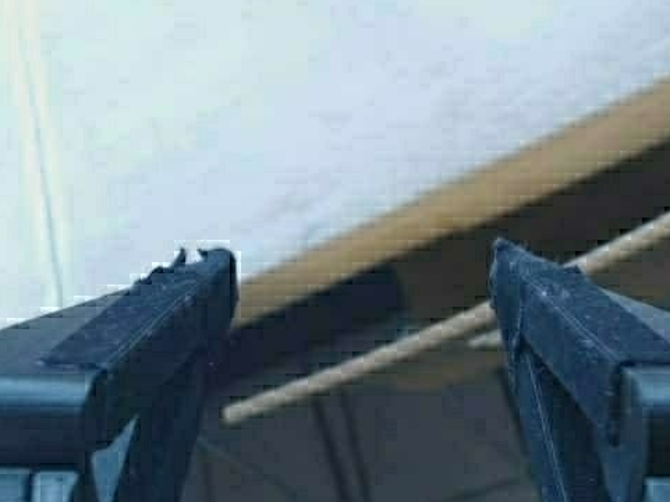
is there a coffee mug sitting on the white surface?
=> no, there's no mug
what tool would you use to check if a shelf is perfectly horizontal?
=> a spirit level
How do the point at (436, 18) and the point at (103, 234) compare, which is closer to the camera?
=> point at (436, 18)
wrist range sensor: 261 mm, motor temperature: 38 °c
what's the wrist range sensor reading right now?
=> 261 mm
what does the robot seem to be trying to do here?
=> looks like reaching for a thin, light-coloured stick
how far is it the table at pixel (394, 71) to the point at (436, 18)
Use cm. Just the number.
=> 4.4
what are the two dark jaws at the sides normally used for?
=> they're used for gripping and holding things.
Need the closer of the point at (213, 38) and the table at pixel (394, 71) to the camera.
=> table at pixel (394, 71)
